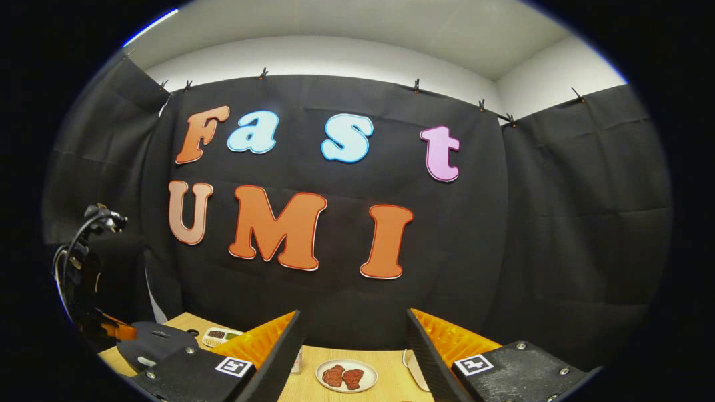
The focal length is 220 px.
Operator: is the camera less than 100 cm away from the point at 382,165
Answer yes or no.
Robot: yes
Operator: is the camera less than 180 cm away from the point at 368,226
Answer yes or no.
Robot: yes
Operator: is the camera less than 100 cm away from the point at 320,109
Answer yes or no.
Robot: yes
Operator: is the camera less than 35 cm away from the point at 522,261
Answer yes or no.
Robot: no
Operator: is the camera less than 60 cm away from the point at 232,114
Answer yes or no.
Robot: no
